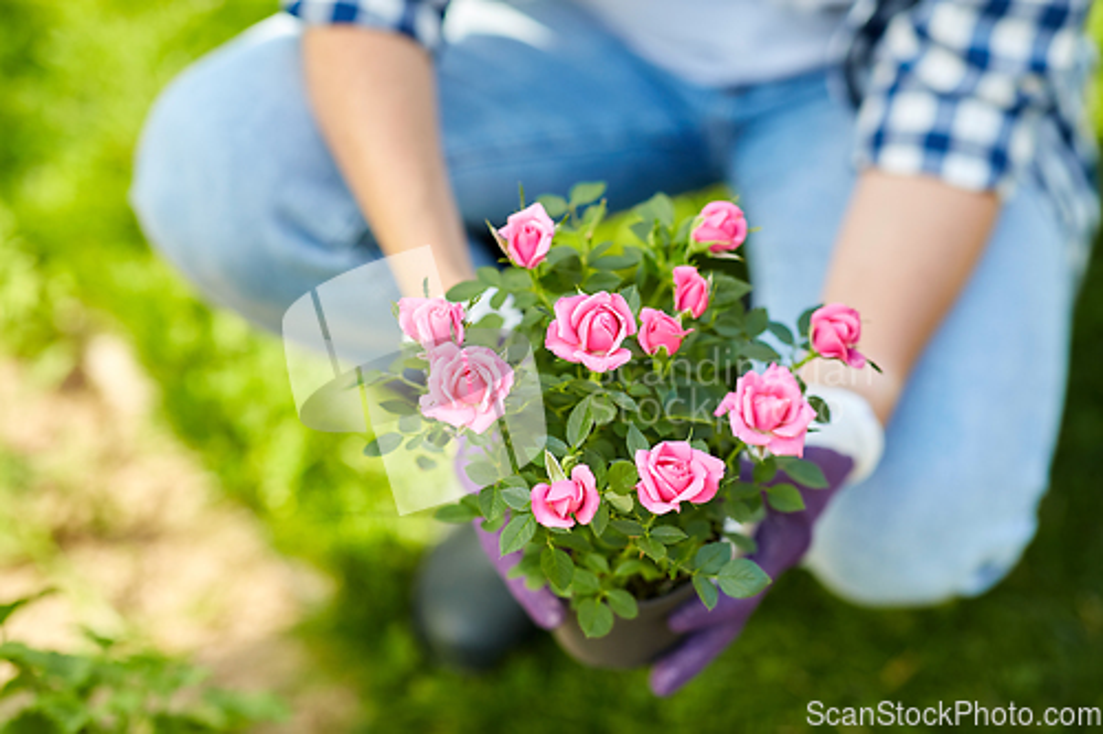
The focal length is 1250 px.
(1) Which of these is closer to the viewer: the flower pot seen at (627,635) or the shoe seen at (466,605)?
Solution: the flower pot
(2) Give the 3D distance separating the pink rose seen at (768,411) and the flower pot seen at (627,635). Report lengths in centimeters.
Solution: approximately 23.0 centimeters
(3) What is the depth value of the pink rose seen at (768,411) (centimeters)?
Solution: approximately 57.1 centimeters
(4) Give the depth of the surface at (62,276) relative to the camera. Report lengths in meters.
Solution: approximately 1.340 meters
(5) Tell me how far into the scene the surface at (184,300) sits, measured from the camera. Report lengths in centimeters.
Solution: approximately 128.5 centimeters
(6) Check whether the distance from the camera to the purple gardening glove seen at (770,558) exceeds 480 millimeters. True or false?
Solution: true
